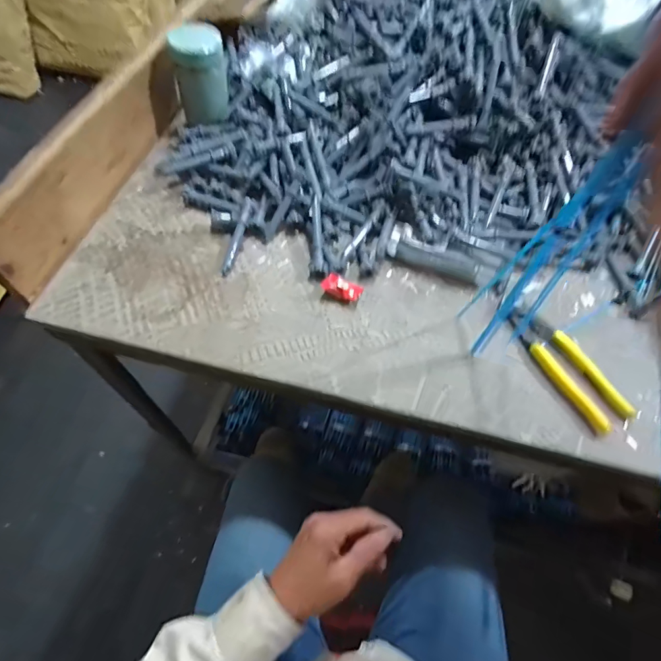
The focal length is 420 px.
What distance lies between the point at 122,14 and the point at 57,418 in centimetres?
156.5

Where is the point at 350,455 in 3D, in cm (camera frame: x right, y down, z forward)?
(5.1, 30.9, 103.3)

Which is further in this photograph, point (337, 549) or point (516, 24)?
point (516, 24)

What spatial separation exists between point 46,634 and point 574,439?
44.70 inches

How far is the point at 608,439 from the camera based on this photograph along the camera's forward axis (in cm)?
40.2

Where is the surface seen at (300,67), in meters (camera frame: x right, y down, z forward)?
(-0.040, -0.348, 0.559)

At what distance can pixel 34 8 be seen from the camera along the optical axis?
1.651 m

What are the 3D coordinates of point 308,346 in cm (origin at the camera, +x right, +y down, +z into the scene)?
(-2.2, 1.7, 43.6)

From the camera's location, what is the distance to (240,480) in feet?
1.950

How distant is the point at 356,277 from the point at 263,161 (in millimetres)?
191

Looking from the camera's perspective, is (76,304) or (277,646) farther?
(76,304)

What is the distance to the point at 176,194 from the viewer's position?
534 mm

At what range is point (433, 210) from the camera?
1.611ft

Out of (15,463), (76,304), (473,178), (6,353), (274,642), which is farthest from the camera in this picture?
(6,353)

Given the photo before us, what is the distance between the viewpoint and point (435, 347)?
0.440 metres

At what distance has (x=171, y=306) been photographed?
0.446 metres

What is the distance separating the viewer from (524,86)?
1.774 ft

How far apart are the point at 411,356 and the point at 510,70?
1.348 ft

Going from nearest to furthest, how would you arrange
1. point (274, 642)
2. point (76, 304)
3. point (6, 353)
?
1. point (274, 642)
2. point (76, 304)
3. point (6, 353)

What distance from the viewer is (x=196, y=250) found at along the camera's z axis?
0.490 m

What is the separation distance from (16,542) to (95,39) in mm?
1847

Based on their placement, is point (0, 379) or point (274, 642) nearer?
point (274, 642)

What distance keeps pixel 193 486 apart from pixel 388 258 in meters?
0.835
